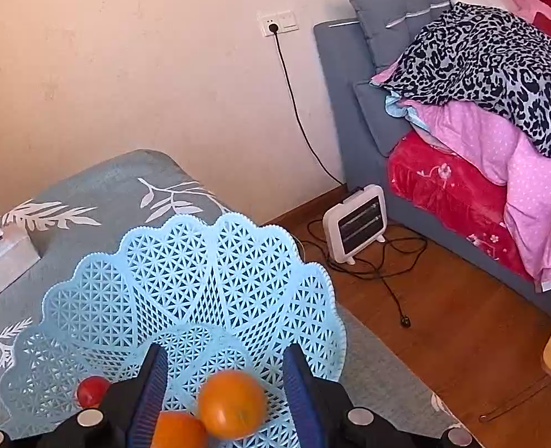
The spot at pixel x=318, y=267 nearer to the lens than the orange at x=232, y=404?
No
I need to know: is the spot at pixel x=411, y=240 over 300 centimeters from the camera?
No
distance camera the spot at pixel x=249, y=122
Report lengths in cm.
The camera is 134.4 centimeters from the spot at pixel x=249, y=122.
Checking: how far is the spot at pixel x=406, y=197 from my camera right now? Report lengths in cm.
The depth is 131.5 centimeters.
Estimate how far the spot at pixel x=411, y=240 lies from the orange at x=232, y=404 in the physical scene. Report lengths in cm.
Best guess: 137.4 centimeters.
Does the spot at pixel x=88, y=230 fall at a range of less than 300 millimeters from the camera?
No
